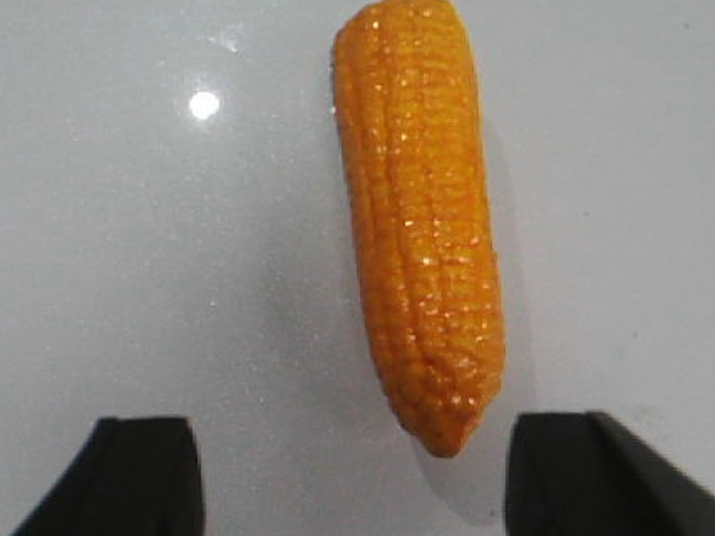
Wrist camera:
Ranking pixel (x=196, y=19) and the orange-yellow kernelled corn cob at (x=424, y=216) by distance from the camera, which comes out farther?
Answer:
pixel (x=196, y=19)
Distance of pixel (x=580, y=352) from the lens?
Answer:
249mm
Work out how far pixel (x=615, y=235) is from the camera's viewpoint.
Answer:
259mm
